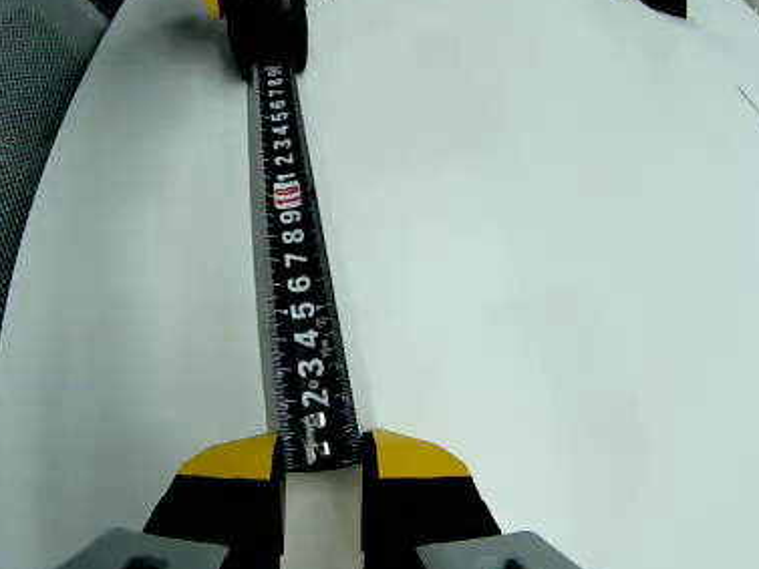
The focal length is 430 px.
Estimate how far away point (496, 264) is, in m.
0.157
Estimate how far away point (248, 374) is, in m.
0.138
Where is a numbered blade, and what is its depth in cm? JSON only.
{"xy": [317, 427], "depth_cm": 11.4}
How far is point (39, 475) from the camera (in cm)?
11.2
